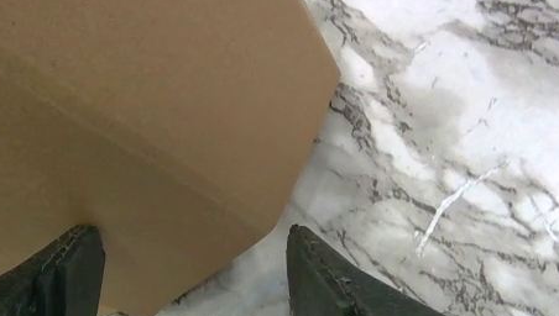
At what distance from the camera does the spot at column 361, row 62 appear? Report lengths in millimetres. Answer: 224 millimetres
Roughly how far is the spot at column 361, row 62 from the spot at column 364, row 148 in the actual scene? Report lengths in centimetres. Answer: 4 centimetres
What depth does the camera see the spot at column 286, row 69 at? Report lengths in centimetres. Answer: 17 centimetres
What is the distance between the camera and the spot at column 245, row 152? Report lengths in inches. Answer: 6 inches
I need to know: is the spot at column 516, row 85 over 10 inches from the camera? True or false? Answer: false
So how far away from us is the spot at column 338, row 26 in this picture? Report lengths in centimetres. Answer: 23 centimetres
